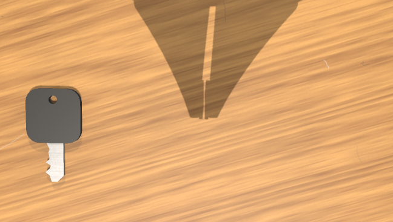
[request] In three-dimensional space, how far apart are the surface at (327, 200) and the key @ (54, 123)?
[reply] I get 13 centimetres.
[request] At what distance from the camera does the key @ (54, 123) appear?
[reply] Around 23 centimetres.
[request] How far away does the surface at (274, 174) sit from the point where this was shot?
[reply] 23 centimetres, roughly.
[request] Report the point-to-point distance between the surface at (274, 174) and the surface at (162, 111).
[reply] 6 centimetres
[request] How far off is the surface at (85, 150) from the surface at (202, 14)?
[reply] Around 8 centimetres.
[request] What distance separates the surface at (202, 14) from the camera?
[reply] 23 centimetres from the camera.
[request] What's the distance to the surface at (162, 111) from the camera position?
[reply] That's 23 centimetres.
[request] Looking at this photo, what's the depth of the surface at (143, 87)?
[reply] The depth is 23 centimetres.
